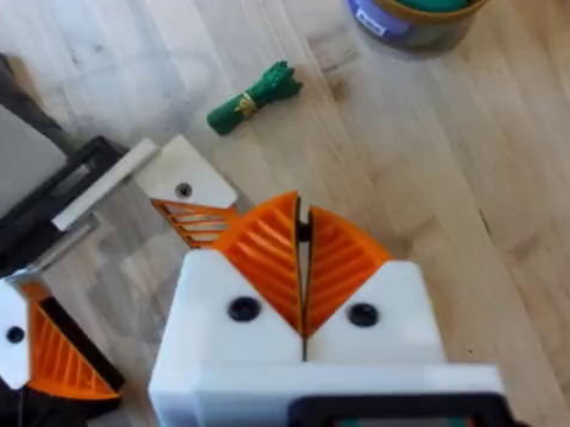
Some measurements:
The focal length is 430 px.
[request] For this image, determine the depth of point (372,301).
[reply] 0.151m
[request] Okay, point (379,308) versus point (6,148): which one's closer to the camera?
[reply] point (379,308)
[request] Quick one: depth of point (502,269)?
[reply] 0.444m
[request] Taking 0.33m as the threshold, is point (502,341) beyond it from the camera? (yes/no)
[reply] yes
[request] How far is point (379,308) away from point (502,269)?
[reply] 0.355m
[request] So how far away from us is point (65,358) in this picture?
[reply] 0.267m
